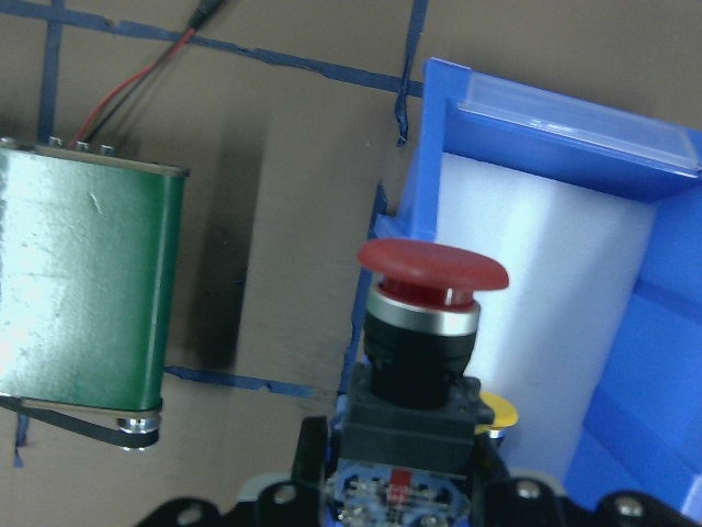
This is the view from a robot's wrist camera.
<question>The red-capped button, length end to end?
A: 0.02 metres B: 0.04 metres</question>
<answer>B</answer>
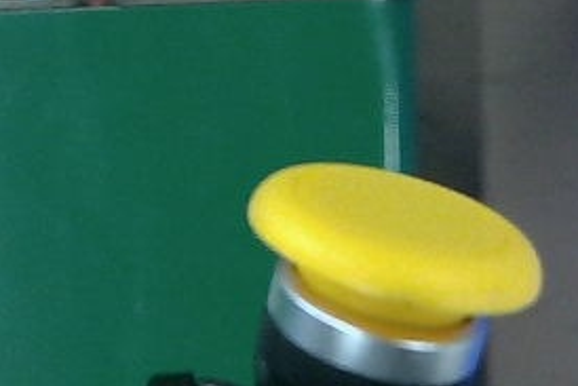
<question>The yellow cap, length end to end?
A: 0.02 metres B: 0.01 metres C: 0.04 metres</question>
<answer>C</answer>
